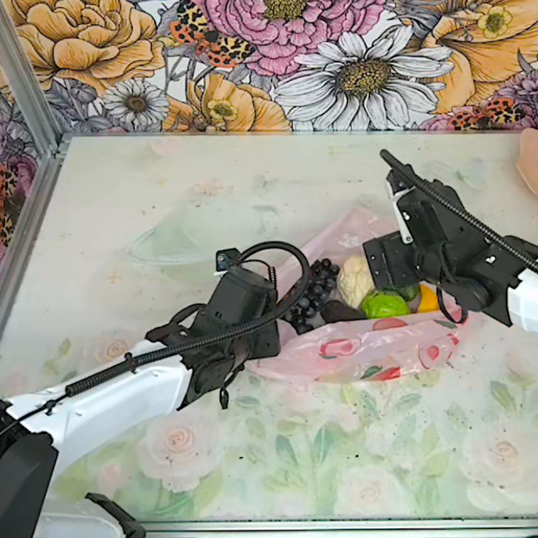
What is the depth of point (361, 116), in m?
1.254
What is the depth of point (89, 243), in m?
1.076
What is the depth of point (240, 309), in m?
0.695
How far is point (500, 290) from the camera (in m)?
0.596
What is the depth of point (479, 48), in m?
1.127
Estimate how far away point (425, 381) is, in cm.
91.5
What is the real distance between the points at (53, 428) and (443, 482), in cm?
55.3
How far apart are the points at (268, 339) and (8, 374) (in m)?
0.423
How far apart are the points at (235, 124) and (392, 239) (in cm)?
59.3
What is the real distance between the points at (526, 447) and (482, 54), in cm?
66.7
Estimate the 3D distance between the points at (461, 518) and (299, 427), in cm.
24.4
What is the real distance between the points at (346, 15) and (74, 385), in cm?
76.9
